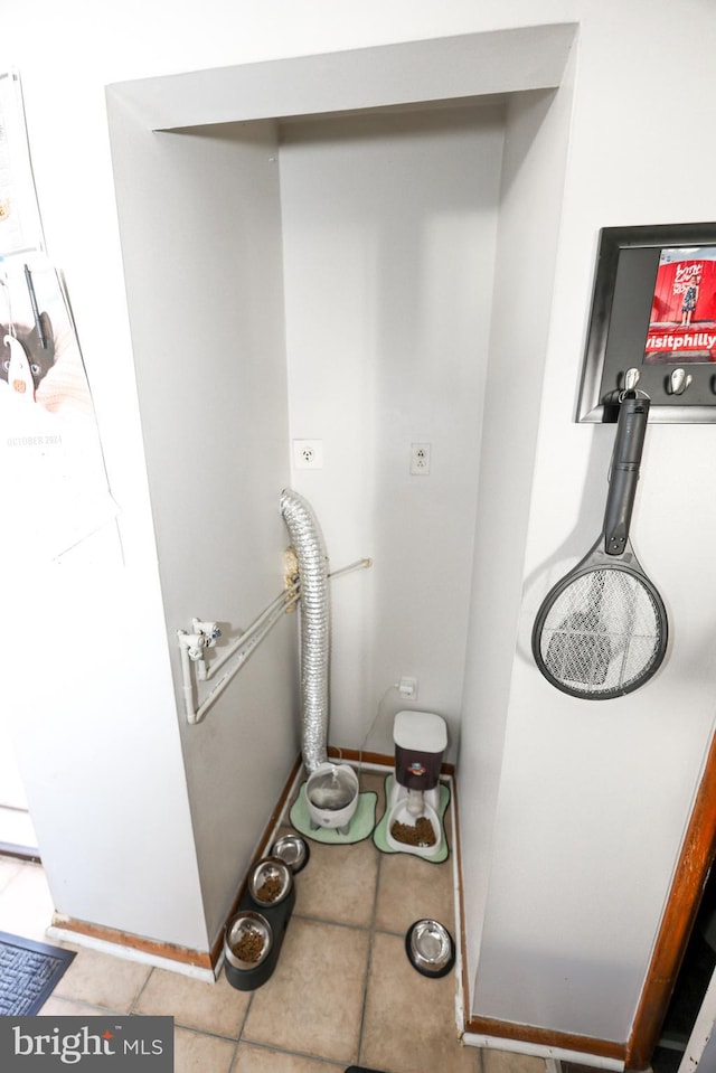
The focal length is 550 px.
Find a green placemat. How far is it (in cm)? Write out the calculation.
Pixel: (441, 817)
Opposite edges: (378, 824), (444, 831)
Size in the image = sqrt((444 - 378)^2 + (831 - 824)^2) = 66 px
Actual size: about 23.6 cm
Depth = focal length * actual size / size in the image = 550 * 23.6 / 66 = 196.7 cm
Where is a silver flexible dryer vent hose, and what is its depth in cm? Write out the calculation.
Pixel: (310, 624)
Opposite edges: (301, 497), (314, 770)
Size in the image = sqrt((314 - 301)^2 + (770 - 497)^2) = 273 px
Actual size: about 94.8 cm
Depth = focal length * actual size / size in the image = 550 * 94.8 / 273 = 191.0 cm
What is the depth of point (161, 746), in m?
1.386
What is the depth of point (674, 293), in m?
0.994
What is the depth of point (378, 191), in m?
1.677
